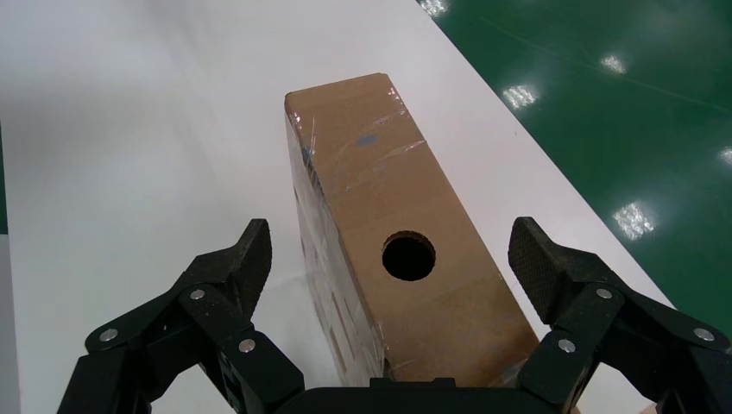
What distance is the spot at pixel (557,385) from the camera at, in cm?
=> ~7.0 cm
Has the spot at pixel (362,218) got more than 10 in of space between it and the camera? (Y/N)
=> N
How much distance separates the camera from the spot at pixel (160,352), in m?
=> ~0.092 m
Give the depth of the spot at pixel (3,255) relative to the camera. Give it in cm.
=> ~36.1 cm
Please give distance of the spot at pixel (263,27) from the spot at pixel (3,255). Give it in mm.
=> ~399 mm
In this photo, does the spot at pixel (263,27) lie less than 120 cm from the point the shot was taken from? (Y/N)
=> Y
